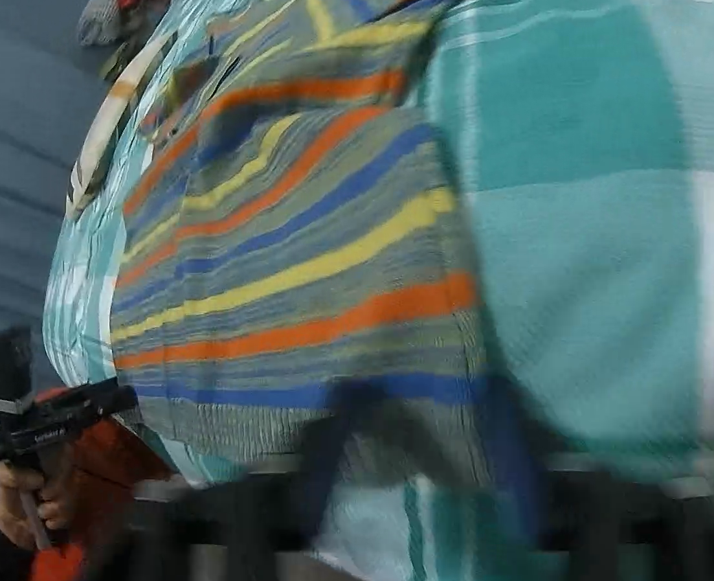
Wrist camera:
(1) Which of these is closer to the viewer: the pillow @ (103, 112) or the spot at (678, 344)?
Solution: the spot at (678, 344)
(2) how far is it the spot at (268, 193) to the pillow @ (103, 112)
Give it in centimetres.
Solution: 76.0 cm
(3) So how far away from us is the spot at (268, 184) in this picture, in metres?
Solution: 0.184 m
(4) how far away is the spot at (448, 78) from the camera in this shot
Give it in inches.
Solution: 5.0 in
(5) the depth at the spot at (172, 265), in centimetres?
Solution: 24.6 cm
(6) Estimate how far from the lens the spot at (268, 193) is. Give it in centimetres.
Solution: 18.2 cm
